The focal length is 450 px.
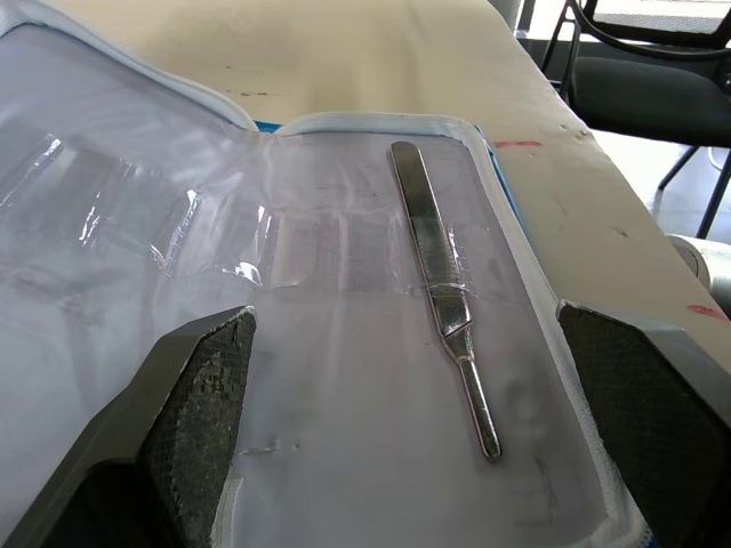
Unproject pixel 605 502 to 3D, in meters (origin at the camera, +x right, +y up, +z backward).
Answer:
(0.042, -0.040, -0.078)

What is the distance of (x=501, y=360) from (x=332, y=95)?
0.161m

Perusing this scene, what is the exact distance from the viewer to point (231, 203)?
13.2cm

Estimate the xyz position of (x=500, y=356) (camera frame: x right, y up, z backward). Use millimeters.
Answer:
(30, -19, -100)

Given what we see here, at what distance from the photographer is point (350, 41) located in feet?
0.900

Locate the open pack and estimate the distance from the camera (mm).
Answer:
(342, 320), 106 mm

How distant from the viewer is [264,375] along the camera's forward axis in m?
0.094

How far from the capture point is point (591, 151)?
0.615 ft

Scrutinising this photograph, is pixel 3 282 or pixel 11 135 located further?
pixel 11 135

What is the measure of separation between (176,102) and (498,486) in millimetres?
160

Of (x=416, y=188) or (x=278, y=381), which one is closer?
(x=278, y=381)

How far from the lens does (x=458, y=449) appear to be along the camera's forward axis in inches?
3.35

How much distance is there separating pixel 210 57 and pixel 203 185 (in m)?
0.148

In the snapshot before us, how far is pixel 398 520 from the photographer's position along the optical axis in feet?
0.248

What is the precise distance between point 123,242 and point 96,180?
1.22 inches

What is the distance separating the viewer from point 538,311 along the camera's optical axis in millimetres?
110

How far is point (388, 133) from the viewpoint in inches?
6.78

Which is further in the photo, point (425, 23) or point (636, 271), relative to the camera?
point (425, 23)
